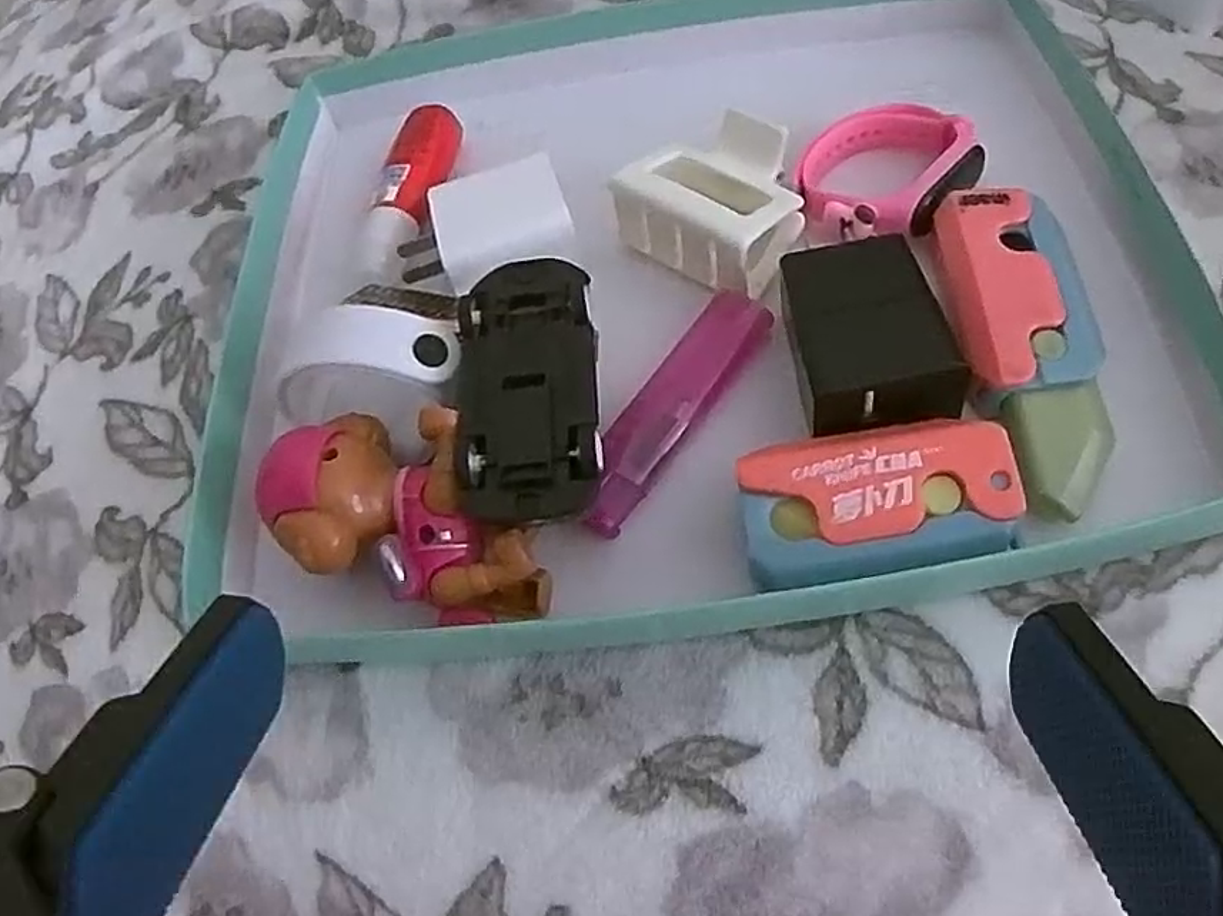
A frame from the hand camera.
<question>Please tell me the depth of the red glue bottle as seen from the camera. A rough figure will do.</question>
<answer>Somewhere near 12 inches.</answer>
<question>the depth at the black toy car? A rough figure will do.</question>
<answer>Estimated at 9 inches.</answer>
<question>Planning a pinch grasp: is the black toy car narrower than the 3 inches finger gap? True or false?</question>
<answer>true</answer>
